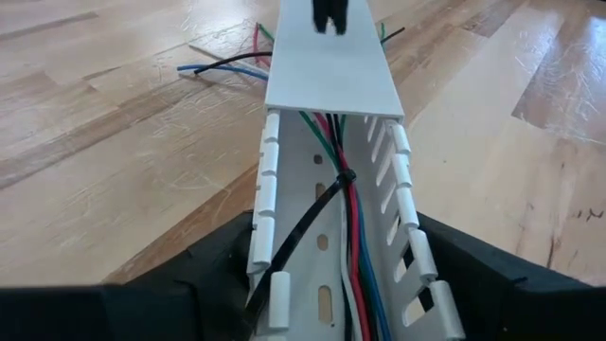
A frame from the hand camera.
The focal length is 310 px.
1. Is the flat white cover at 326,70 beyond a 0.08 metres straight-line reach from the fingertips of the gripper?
no
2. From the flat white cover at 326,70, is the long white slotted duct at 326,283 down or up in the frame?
down
